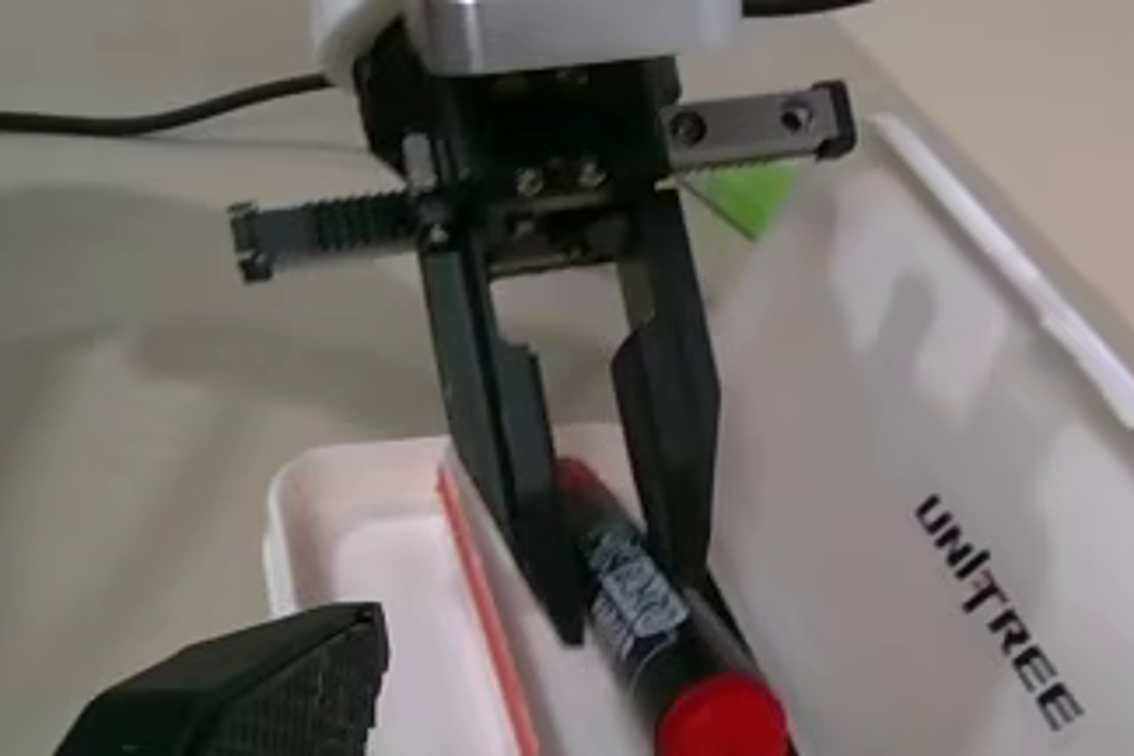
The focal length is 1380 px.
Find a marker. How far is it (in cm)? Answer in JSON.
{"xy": [715, 726], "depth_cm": 21.2}
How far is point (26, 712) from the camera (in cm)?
26.0
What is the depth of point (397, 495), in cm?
30.9
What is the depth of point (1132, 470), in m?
0.216
